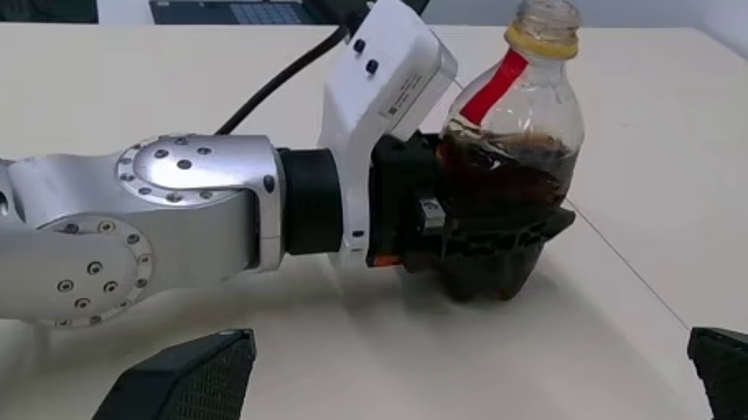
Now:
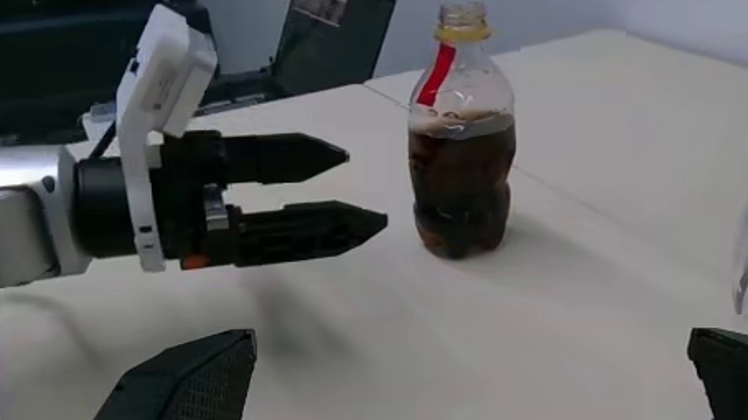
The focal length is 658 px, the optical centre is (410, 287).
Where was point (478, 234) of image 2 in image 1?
[495, 281]
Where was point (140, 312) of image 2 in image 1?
hidden
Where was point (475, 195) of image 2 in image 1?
[504, 239]
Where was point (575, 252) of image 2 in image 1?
[602, 326]
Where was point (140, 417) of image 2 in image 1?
on the gripper
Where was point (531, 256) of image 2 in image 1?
[550, 317]
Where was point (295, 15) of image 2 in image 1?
out of view
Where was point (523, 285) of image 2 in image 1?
[532, 358]
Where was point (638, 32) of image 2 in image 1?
[727, 41]
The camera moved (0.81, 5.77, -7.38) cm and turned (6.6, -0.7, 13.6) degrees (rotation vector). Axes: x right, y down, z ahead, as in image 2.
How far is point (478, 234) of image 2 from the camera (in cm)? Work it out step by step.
In image 1: (495, 281)
Lens distortion: small
With the camera's turn undone = (495, 281) rotated by (-6.6, 0.7, -13.6) degrees = (509, 335)
Parallax in y = 335 - 234 = 101 px
Pixels from centre = 335 - 287 = 48 px
Depth = (focal length * move down - pixels from centre * move ahead) / parallax = (658 * 5.77 - 48 * (-7.38)) / 101 = (3796.66 - (-354.24)) / 101 = 4150.9 / 101 = 41.1 cm
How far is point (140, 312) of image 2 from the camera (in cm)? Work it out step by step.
In image 1: hidden, so can't triangulate
Depth ≈ 38.9 cm
